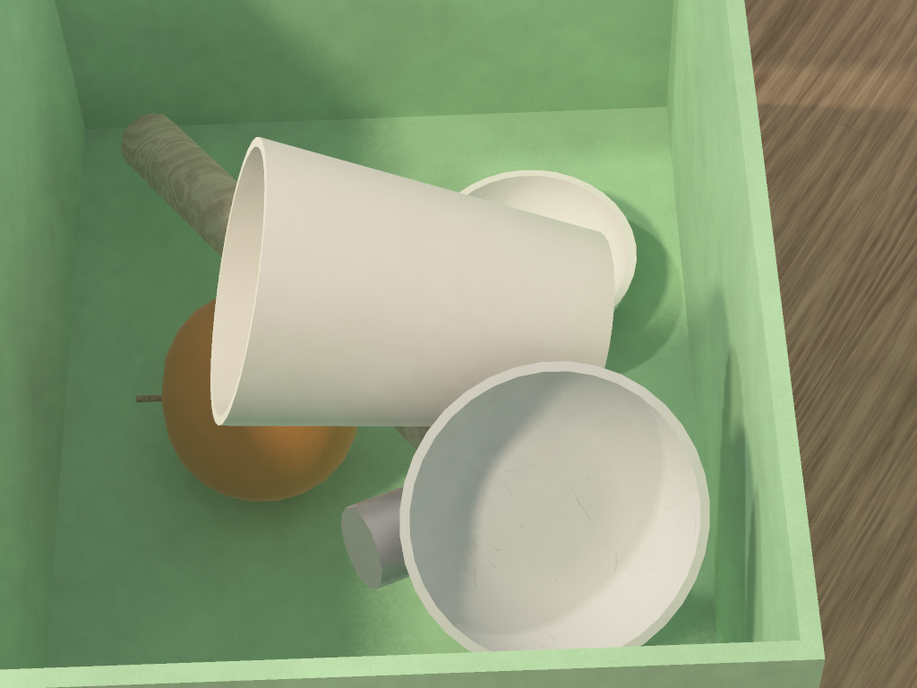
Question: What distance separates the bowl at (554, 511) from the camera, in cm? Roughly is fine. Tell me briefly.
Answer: The depth of the bowl at (554, 511) is 77 cm.

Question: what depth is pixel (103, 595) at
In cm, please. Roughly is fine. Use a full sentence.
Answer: The distance between the camera and pixel (103, 595) comes out to 94 cm.

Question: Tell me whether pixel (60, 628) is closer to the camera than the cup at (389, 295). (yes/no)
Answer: no

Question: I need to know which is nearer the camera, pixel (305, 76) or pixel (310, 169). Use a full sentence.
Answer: Comparing how far pixel (305, 76) and pixel (310, 169) are from the camera, the nearer is pixel (310, 169).

